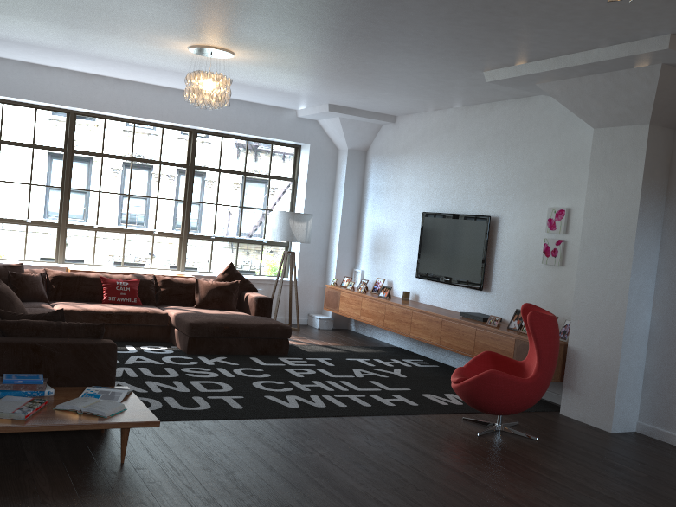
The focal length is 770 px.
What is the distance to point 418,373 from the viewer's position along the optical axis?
8052 mm

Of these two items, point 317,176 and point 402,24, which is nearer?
point 402,24

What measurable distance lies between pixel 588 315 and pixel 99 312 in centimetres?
487

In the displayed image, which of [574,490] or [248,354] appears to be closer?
[574,490]

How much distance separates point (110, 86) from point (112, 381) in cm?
548

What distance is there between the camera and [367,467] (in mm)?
4731

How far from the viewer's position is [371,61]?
23.2 ft

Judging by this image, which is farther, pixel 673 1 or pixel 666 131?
pixel 666 131

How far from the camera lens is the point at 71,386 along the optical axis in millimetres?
4952

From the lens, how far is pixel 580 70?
20.1 feet

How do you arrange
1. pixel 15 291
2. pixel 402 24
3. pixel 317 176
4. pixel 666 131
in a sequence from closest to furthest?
pixel 402 24 < pixel 666 131 < pixel 15 291 < pixel 317 176

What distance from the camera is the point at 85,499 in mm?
3798

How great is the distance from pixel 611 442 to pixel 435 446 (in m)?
1.58

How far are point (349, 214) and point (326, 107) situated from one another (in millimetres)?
1680

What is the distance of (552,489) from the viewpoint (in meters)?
4.66

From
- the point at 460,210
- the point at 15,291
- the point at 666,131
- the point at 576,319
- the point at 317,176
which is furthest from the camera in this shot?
the point at 317,176

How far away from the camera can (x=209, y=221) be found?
10610mm

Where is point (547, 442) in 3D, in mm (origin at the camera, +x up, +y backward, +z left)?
(-1433, -5757, -1587)

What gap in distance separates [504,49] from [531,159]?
1963mm

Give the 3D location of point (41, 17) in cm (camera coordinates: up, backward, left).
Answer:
(203, -672, 255)

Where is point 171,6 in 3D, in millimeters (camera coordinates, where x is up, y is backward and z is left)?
(1869, -5876, 1256)

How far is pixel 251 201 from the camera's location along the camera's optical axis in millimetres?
10868

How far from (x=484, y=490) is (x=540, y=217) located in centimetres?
379
